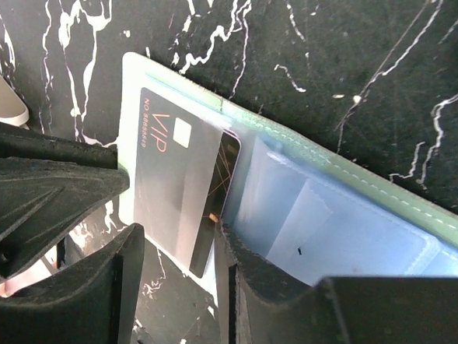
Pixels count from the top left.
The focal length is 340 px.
What's the along-axis gap between the gripper tips and the black VIP credit card at [188, 151]? [cm] No need to be exact. Write numbers in words.
two centimetres
